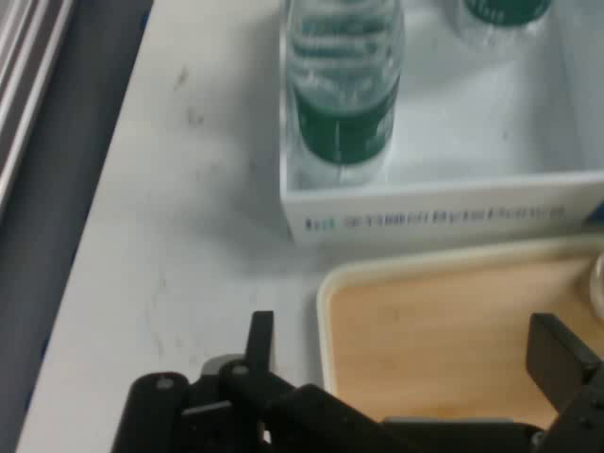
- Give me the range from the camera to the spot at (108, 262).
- The camera is 40.0cm from the spot at (108, 262).
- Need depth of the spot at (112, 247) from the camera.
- 40.4cm, roughly.
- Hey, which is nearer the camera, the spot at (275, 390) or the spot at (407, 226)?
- The nearer one is the spot at (275, 390).
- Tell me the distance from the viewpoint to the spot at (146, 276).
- Around 39.4cm.
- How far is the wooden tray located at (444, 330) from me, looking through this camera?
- 35.9cm.
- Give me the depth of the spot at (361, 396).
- Somewhere near 35.1cm.
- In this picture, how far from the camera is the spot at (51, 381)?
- Somewhere near 37.7cm.
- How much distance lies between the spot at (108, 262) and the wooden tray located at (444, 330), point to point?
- Straight line: 23.2cm.
